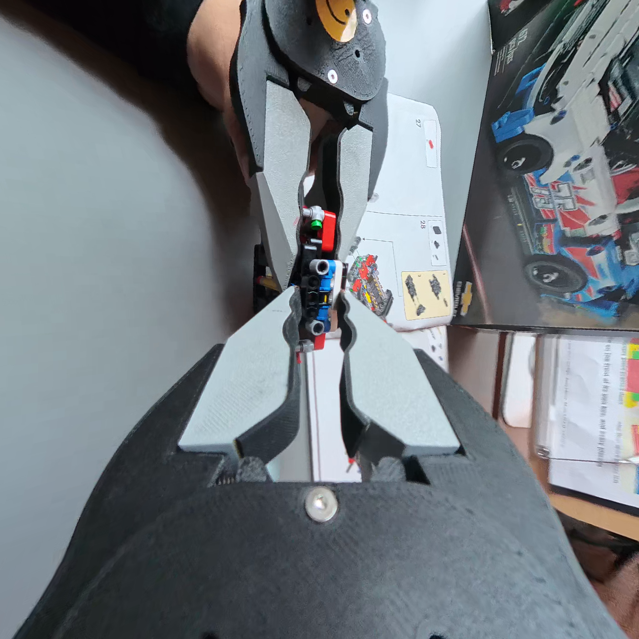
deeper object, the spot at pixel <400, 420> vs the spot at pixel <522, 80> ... spot at pixel <522, 80>
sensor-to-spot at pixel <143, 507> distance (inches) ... 2.1
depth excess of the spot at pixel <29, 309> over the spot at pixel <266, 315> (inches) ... 2.9
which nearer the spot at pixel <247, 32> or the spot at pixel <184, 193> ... spot at pixel <247, 32>
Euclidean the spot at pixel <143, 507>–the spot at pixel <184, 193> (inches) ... 9.3
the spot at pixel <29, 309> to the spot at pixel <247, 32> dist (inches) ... 8.6
